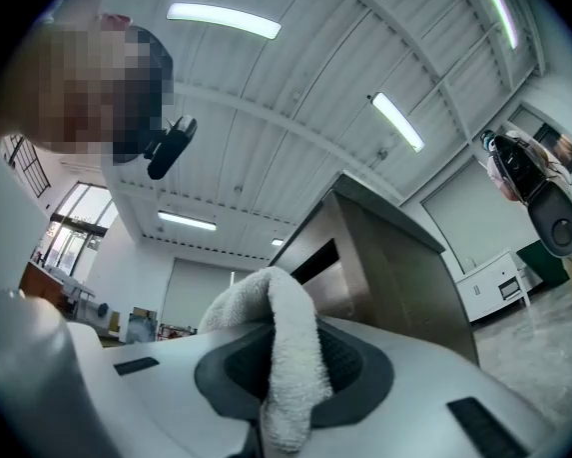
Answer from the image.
Q1. The point at (240, 191): less than 500 cm from camera? Return a boolean.
A1. true

Q2. I want to know how far the point at (189, 313) is from the camera. Tell me briefly.
A2. 348 cm from the camera.

Q3. Let me know whether the point at (382, 187) is farther from the camera than 600 cm. Return a boolean.
A3. false

Q4. Check which of the point at (383, 191) and the point at (242, 226) is farther from the camera. Answer in a sentence.
A4. The more distant is the point at (242, 226).

Q5. Estimate the distance between the camera and the point at (291, 203). Tell me briefly.
A5. 323 cm or so.

Q6. How far apart are the point at (240, 191) and the point at (242, 226) in real space, point to point? Answer in a sentence.
A6. The distance is about 110 cm.

Q7. Find the distance between the point at (223, 189) and the camera. Tell me briefly.
A7. Depth: 283 cm.

Q8. Report the point-to-point distance between the point at (383, 191) and the point at (189, 313). Answer in a sentence.
A8. It comes to 592 cm.

